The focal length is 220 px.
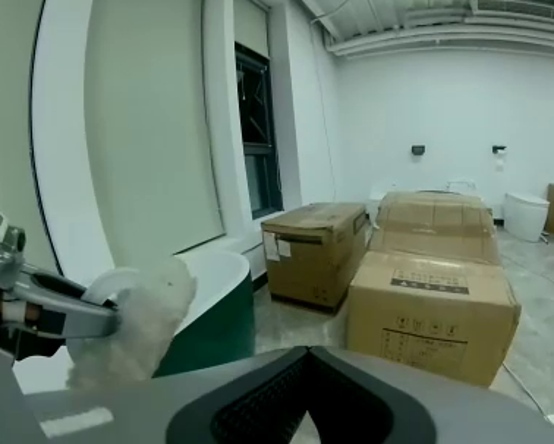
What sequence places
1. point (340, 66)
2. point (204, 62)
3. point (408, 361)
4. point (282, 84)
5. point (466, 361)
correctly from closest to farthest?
point (466, 361), point (408, 361), point (204, 62), point (282, 84), point (340, 66)

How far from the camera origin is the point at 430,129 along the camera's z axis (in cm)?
245.2

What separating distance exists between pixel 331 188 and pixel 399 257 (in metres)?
2.04

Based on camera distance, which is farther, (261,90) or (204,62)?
(261,90)

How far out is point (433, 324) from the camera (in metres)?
0.53

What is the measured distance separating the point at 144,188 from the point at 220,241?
0.57 meters

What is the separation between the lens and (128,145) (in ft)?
3.39

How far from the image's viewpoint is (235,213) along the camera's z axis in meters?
1.50

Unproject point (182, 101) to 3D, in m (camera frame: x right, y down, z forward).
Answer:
(-0.582, -0.733, 1.270)

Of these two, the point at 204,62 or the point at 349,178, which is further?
the point at 349,178

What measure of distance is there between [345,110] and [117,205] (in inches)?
119.65

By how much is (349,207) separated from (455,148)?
2121 mm

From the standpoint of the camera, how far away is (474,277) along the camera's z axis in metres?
0.56

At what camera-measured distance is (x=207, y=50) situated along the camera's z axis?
4.345 feet

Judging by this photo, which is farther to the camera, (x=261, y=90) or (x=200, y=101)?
(x=261, y=90)

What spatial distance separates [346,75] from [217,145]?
2.54m

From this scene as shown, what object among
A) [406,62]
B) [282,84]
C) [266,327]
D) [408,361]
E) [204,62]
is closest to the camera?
[408,361]

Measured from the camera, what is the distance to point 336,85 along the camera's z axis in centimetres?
288.6

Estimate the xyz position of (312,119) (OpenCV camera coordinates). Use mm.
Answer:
(363, -1112, 2306)

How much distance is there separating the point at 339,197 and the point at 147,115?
244.3 cm

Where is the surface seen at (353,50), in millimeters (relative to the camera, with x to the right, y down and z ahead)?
(950, -2339, 2546)

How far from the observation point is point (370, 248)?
0.92 metres

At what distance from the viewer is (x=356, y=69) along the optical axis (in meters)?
2.77
